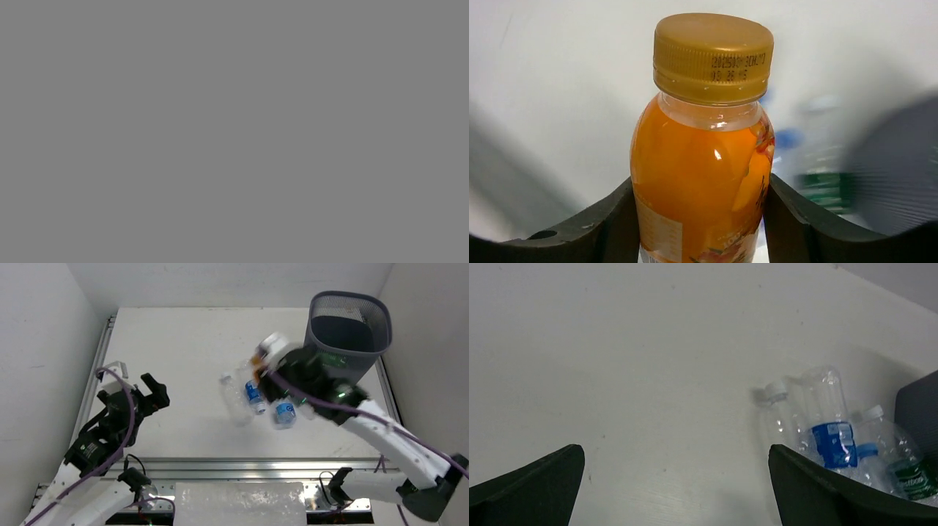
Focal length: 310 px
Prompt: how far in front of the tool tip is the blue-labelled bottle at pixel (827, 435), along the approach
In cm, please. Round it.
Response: About 19 cm.

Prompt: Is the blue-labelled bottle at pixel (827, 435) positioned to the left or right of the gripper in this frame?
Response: Right.

